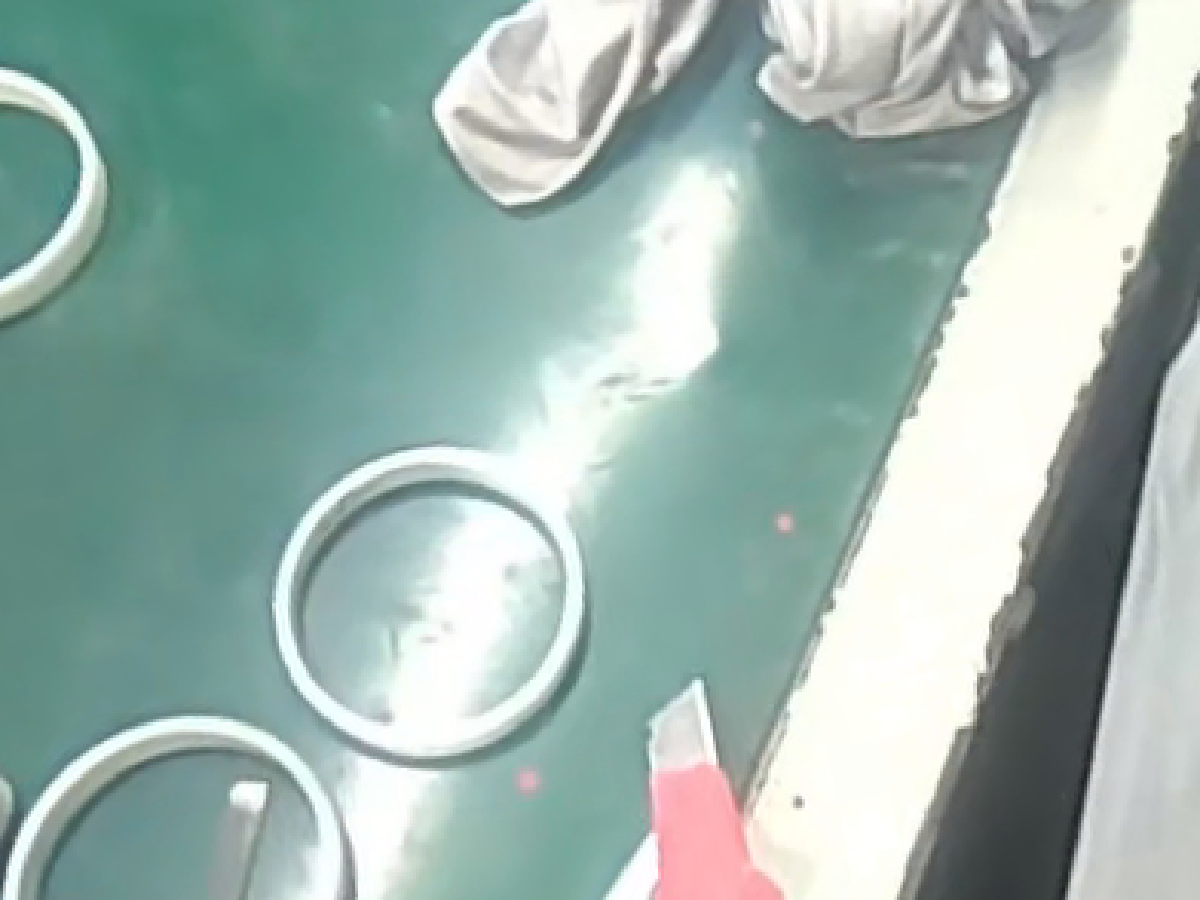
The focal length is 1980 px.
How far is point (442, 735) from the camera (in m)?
0.543
